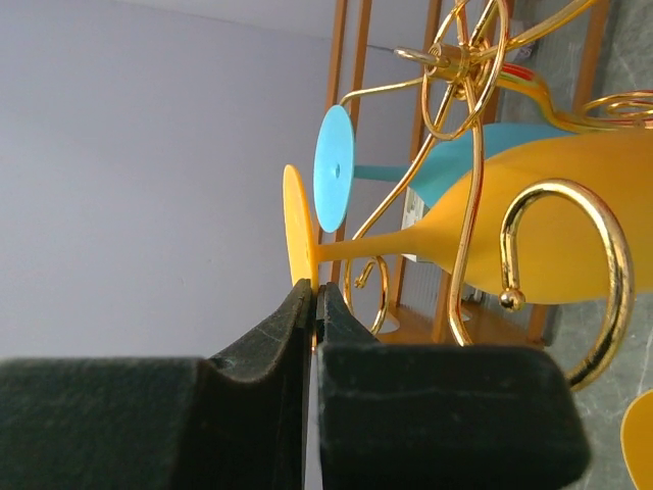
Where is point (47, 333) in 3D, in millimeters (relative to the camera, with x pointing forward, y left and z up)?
(575, 416, -132)

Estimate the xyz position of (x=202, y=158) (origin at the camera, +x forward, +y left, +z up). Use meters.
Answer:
(0.659, 0.217, 0.137)

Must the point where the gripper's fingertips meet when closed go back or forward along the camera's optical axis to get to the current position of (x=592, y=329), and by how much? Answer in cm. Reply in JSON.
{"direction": "forward", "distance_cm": 29.4}

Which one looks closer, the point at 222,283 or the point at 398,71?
the point at 222,283

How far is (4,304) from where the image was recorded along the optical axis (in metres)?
0.568

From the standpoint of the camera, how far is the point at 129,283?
607 millimetres

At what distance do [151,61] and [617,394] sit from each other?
78.7 cm

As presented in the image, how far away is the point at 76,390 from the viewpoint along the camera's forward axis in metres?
0.032

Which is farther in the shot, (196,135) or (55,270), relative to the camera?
(196,135)

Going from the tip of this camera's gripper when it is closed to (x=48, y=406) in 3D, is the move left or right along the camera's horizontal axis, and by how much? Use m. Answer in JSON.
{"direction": "left", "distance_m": 0.020}

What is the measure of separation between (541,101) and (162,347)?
1.967 ft

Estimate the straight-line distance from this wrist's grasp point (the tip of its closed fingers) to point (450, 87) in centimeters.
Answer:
9.6

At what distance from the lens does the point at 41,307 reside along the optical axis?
57.8cm

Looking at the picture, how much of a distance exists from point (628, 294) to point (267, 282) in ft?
1.999

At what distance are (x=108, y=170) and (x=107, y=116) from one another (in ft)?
0.288

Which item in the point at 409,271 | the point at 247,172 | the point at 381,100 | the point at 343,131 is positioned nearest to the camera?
the point at 343,131

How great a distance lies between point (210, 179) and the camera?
25.90 inches

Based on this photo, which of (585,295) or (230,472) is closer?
(230,472)

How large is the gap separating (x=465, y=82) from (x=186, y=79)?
62.9 cm

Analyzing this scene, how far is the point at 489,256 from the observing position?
16.2cm

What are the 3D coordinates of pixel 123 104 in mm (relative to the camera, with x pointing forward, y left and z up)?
(636, 336, 220)

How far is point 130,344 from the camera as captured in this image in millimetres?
598

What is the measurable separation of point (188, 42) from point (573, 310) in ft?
2.316

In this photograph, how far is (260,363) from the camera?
0.244 feet

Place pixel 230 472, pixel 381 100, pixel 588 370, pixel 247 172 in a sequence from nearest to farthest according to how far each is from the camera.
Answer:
pixel 230 472 → pixel 588 370 → pixel 247 172 → pixel 381 100

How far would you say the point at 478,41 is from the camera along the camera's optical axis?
15.2cm

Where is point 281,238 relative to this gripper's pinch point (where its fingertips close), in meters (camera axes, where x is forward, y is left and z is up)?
(0.526, 0.086, 0.023)
